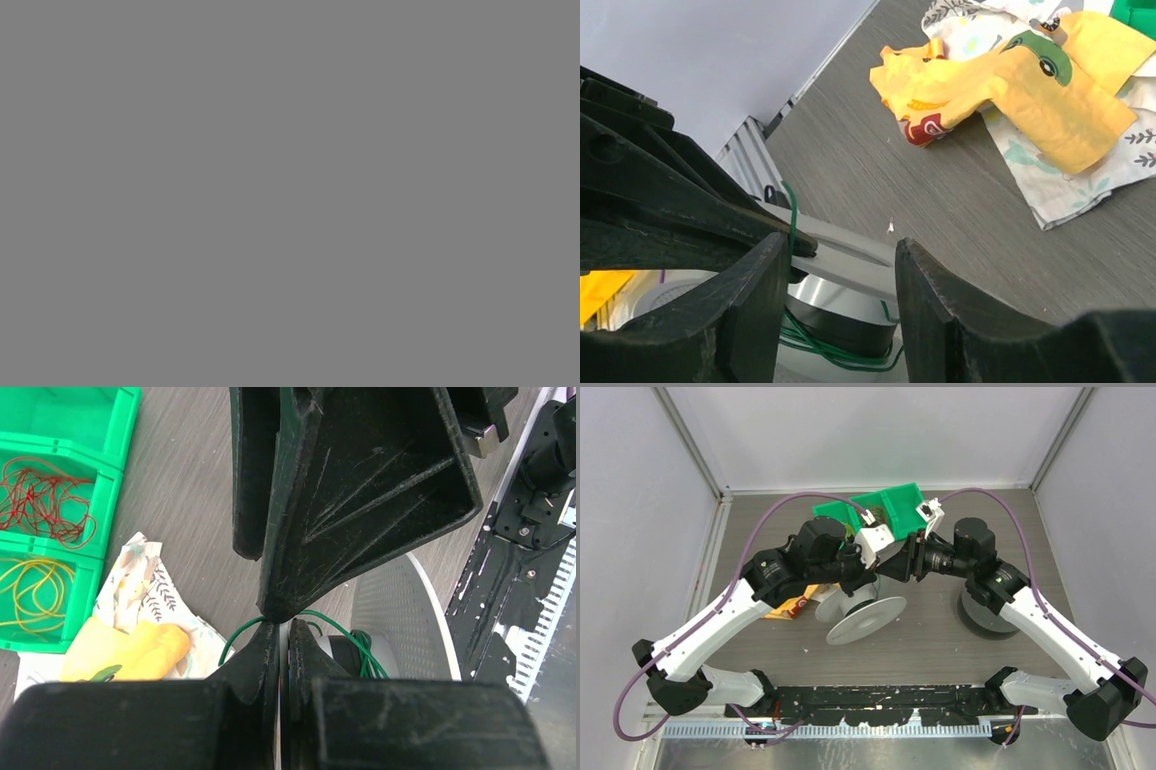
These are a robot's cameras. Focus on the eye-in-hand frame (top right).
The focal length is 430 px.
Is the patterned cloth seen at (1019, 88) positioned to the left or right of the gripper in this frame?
right

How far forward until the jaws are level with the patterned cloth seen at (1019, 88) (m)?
0.221

